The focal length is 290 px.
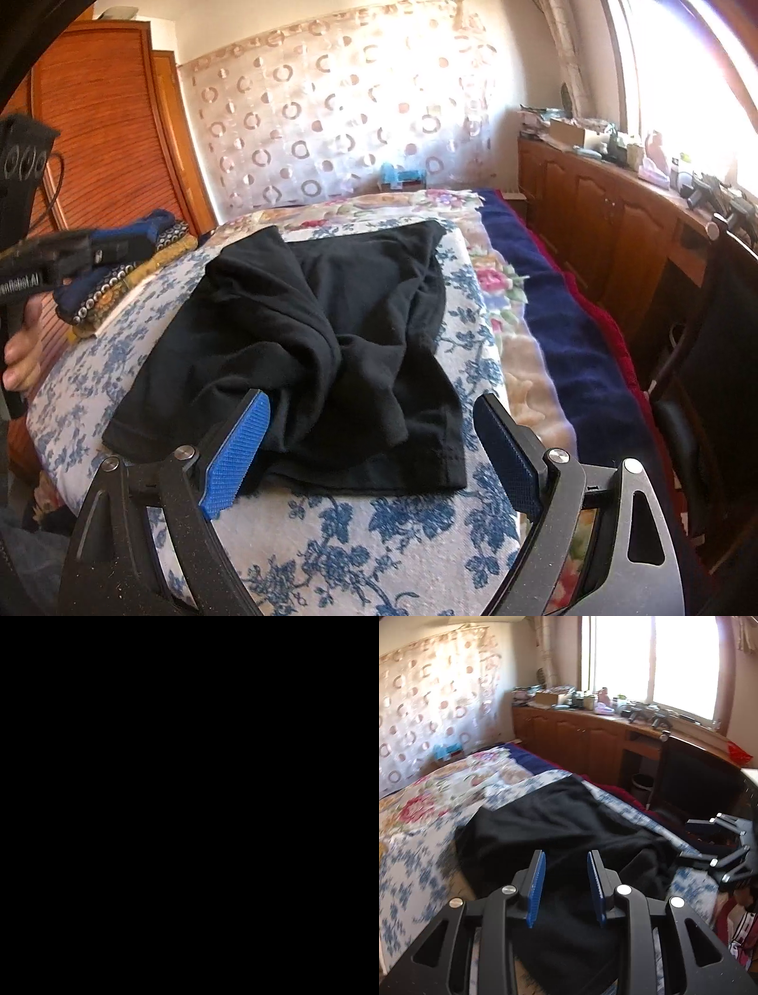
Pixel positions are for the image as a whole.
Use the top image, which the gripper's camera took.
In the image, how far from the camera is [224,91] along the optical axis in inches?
58.48

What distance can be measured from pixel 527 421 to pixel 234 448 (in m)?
0.454

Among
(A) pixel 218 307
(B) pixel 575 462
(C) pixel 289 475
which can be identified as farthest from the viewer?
(A) pixel 218 307

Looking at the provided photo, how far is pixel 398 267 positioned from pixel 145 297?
42.6 centimetres

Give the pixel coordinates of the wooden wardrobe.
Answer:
(104, 143)

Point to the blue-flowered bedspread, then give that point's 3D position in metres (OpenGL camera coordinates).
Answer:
(379, 536), at (0.004, -0.112, -0.116)

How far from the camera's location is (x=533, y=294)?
2.101 ft

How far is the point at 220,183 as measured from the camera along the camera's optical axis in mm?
1989

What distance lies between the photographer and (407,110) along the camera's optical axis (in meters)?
1.609

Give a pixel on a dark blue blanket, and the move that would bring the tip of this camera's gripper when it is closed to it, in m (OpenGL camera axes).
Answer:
(560, 308), offset (0.435, 0.049, -0.450)

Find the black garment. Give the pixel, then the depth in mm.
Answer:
(322, 341), 161 mm

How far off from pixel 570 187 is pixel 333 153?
1.547 metres

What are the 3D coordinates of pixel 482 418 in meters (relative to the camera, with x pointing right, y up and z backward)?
(0.041, -0.039, -0.100)

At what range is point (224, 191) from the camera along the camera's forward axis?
6.685 ft

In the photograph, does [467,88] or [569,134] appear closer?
[569,134]

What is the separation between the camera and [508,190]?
1880 mm

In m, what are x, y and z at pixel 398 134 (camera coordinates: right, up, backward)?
(0.178, 1.236, -1.728)

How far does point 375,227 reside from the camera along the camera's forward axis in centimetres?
40.6

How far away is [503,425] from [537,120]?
79.67 inches

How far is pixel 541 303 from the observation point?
607 millimetres

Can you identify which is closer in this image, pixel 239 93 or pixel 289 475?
pixel 289 475
